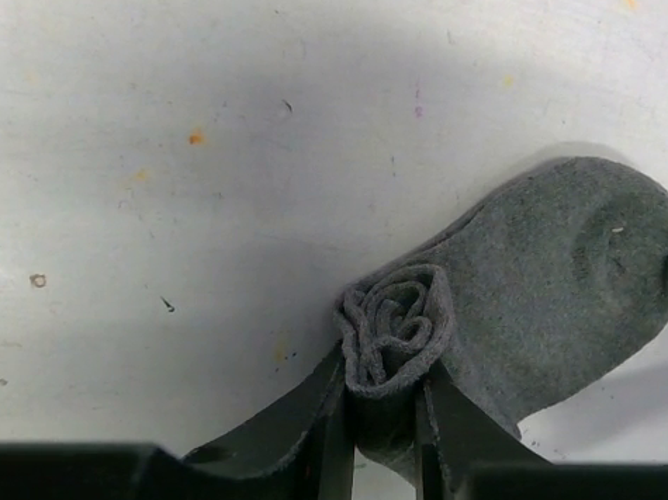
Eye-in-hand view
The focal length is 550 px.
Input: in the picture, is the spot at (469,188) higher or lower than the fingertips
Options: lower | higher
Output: higher
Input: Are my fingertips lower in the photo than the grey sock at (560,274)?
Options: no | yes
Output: yes
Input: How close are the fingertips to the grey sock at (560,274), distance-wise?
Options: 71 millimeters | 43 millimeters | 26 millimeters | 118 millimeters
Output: 71 millimeters
